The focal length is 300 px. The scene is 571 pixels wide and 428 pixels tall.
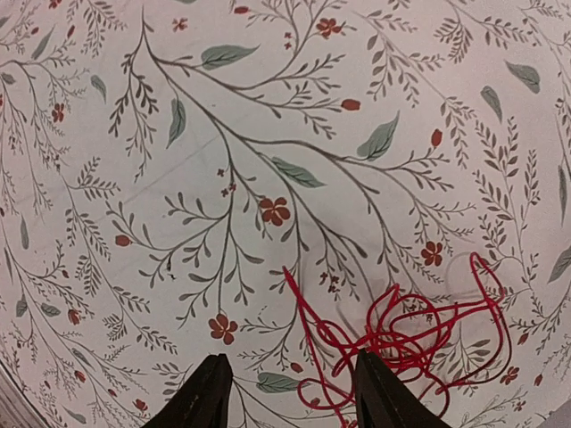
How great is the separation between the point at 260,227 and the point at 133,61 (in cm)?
12.7

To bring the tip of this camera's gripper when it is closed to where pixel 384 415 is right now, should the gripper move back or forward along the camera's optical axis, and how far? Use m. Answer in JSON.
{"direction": "back", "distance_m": 0.028}

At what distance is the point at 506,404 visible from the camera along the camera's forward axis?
0.16 m

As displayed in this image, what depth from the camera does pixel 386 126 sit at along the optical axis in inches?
5.89

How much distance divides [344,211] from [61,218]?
18.2 cm

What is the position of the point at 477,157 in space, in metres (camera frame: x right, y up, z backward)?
(0.109, 0.031, -0.148)

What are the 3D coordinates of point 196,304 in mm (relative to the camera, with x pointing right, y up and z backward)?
(-52, -53, -165)

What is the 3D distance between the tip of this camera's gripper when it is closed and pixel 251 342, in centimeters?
7.9

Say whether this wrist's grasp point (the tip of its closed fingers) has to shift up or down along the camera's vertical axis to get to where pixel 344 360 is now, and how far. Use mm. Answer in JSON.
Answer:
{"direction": "down", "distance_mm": 36}

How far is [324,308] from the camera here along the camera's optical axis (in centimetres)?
16.1

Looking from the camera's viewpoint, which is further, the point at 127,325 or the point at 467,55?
the point at 127,325

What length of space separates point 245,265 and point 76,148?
0.436 ft

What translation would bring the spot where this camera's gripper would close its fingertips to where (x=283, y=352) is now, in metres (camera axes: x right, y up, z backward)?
(-0.003, -0.030, -0.071)

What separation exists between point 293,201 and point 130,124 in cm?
10.5

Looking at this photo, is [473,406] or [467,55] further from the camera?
[473,406]

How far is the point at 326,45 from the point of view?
0.15 meters

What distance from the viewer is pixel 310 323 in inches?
6.37

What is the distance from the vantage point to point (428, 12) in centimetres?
14.1

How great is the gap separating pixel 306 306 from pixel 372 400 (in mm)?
87

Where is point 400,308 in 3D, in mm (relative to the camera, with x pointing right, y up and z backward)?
(64, -54, -158)

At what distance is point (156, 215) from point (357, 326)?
0.425 feet

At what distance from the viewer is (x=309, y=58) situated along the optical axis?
14.8 cm

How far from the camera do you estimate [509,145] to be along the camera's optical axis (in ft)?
0.48

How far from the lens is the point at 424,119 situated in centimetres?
14.8
